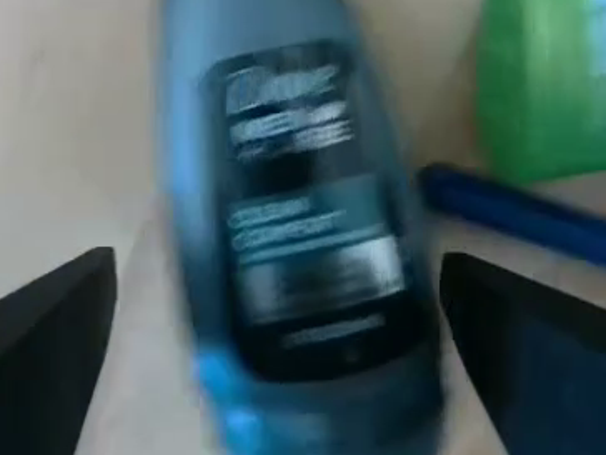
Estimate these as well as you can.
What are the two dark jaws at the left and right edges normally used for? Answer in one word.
Gripping
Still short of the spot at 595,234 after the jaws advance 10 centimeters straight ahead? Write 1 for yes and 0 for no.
0
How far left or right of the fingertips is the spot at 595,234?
Right: 10.1 centimeters.
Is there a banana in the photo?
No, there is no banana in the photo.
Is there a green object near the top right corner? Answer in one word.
Yes
